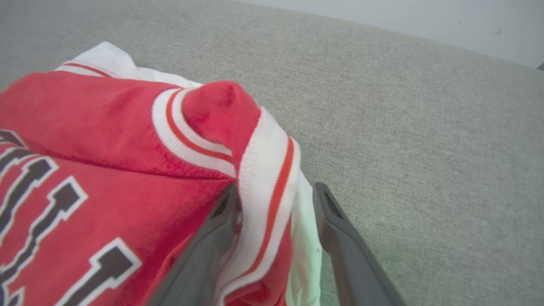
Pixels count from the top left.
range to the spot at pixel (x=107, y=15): 0.272 metres
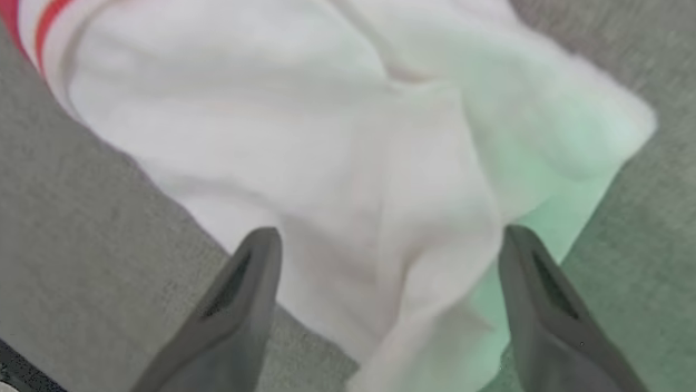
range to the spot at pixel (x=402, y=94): 0.096 metres
